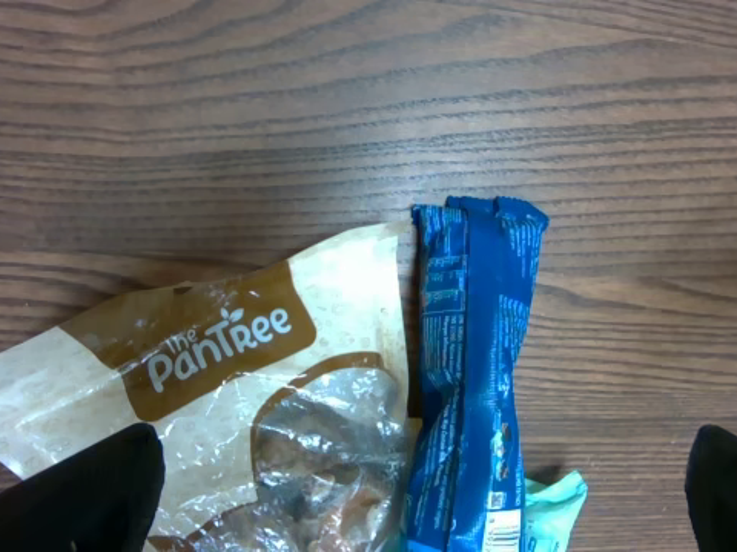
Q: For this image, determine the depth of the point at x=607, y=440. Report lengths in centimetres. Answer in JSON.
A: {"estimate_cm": 24.6}
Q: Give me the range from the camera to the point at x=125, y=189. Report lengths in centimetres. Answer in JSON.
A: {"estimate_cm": 22.1}
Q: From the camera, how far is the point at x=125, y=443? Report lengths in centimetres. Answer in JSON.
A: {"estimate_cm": 8.9}
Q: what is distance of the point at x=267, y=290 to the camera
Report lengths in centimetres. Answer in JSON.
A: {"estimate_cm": 19.2}
